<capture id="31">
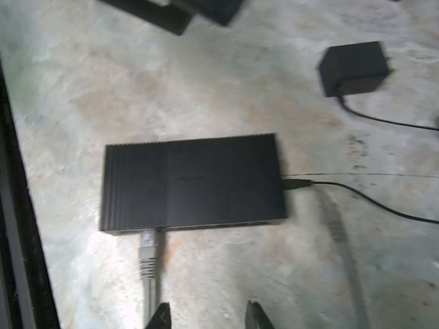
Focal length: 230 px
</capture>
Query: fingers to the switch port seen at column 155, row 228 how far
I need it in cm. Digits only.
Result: 9.0
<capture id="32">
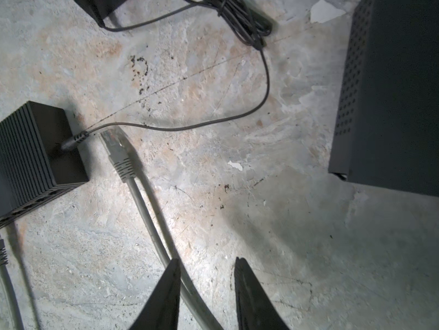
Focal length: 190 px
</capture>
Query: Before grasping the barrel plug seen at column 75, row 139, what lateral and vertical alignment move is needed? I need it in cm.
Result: left by 10.1; up by 3.7
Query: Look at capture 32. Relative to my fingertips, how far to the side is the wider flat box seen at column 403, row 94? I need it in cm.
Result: right by 10.1
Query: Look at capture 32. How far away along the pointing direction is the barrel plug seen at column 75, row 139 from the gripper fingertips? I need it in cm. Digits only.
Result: 7.5
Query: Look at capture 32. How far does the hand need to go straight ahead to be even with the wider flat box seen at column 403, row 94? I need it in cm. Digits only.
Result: 3.6
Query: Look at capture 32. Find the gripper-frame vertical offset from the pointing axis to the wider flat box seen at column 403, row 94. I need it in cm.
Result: up by 7.4
